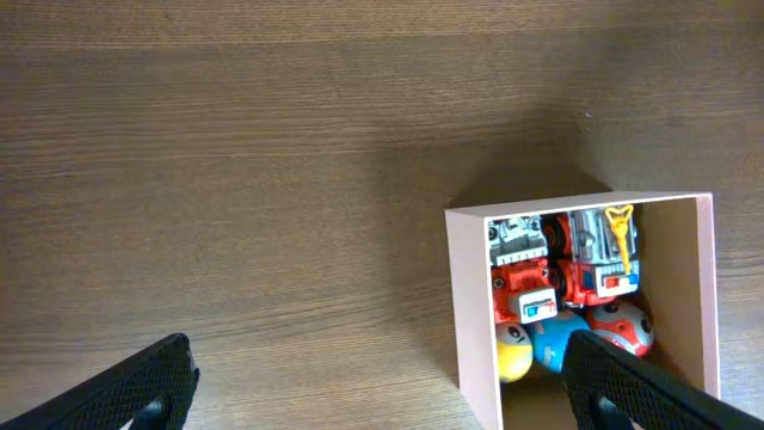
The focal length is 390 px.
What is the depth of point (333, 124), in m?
0.36
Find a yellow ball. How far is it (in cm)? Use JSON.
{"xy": [513, 341], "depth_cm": 34.0}
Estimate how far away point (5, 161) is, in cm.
33.5
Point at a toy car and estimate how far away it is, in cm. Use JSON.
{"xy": [523, 292], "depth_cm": 31.0}
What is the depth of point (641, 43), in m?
0.40
